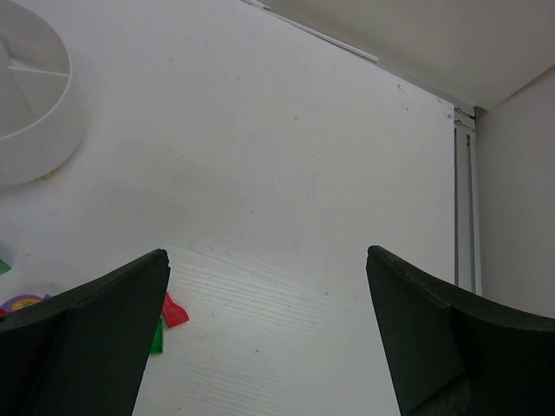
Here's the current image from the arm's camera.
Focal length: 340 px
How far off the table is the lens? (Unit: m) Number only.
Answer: 0.35
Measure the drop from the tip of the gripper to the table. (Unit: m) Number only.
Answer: 0.21
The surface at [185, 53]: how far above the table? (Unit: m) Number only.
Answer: 0.00
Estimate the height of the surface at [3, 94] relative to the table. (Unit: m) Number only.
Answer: 0.09
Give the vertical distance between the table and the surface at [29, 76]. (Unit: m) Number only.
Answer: 0.09
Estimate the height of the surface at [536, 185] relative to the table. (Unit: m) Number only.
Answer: 0.06
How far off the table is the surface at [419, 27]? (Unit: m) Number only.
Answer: 0.07
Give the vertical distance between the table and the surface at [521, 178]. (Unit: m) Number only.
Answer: 0.04
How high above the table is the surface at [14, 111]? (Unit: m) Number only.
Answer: 0.07
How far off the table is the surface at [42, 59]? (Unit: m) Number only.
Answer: 0.06
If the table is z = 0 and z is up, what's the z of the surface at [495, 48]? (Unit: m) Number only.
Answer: 0.09
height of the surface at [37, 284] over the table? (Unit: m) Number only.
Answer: 0.00
